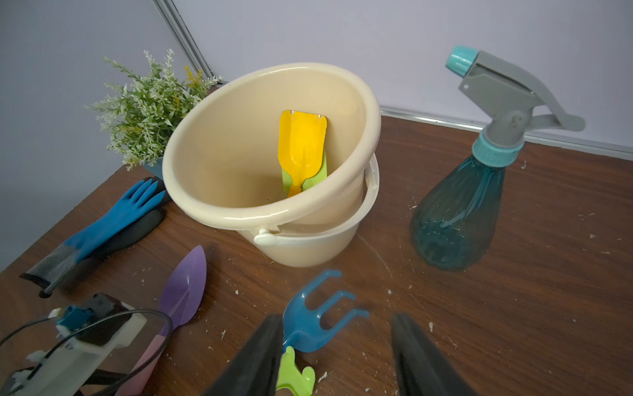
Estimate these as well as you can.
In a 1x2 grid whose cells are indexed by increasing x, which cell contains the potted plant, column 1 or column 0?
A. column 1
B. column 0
B.
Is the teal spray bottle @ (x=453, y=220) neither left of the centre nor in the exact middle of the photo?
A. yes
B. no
A.
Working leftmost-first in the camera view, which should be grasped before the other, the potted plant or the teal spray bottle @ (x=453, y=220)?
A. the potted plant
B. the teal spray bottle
A.
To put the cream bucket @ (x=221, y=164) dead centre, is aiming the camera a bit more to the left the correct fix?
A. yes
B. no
A.
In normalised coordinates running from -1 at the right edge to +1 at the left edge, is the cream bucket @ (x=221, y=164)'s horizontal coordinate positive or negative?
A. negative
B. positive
B.
